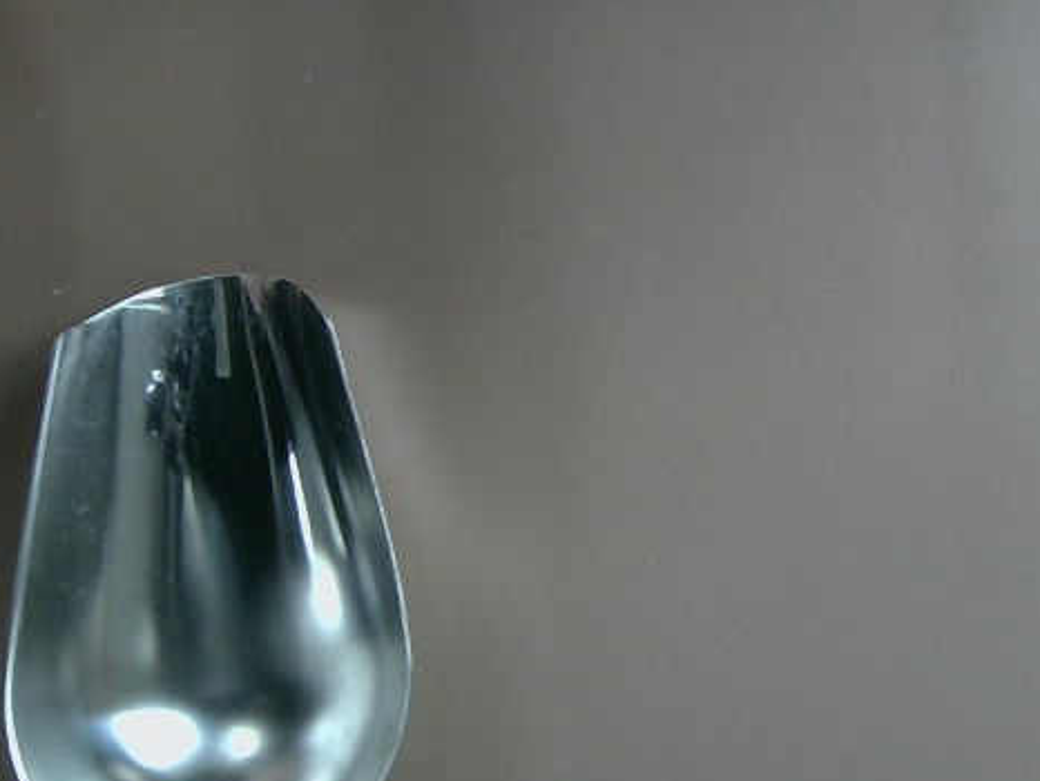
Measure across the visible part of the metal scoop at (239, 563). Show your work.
Real span ~ 9.0 cm
Endpoints: (21, 563), (393, 563)
Span in pixels = 393 - 21 = 372 px
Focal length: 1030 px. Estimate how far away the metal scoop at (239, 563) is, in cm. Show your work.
Depth = focal length * real span / span in pixels = 1030 * 9.0 / 372 = 24.9 cm
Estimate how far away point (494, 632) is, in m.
0.289
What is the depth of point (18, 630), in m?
0.254
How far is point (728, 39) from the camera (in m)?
0.279
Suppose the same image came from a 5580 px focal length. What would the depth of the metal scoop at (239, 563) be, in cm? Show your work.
Depth = focal length * real span / span in pixels = 5580 * 9.0 / 372 = 135.0 cm
